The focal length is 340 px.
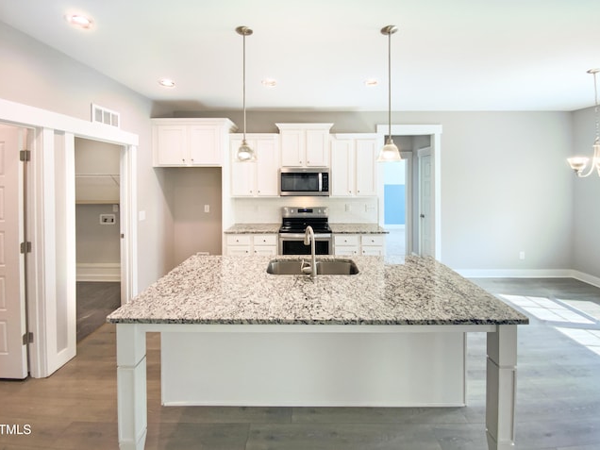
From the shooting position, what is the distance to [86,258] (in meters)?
5.39

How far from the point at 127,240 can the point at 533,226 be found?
568 centimetres

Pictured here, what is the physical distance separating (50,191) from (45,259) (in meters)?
0.53

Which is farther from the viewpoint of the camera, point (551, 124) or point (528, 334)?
point (551, 124)

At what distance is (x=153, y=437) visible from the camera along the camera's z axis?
76.5 inches

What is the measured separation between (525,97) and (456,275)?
3387 millimetres

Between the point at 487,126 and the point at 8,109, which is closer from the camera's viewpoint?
the point at 8,109

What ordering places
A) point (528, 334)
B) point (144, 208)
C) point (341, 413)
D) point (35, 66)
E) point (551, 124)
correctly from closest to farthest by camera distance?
point (341, 413), point (35, 66), point (528, 334), point (144, 208), point (551, 124)

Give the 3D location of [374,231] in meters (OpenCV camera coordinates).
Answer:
(0.98, 0.09, 4.46)

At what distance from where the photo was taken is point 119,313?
5.06 feet

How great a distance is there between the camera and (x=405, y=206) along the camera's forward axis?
650 centimetres

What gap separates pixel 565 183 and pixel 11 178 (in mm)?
6713

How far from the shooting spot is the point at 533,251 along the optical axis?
205 inches

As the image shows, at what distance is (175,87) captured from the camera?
381 cm

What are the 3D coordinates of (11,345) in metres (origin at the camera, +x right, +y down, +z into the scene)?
(-2.15, 0.90, 2.52)

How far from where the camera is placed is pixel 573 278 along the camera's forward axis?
5117mm

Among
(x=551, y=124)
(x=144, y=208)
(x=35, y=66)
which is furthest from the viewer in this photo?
(x=551, y=124)

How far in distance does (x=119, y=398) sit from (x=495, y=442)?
1.71 meters

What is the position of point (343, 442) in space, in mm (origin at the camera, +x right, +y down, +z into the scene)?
(245, 1217, 1888)

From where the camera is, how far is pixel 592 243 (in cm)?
488

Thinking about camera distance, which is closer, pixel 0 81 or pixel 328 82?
pixel 0 81

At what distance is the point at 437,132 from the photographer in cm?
507

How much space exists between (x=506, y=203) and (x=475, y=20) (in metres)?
3.62
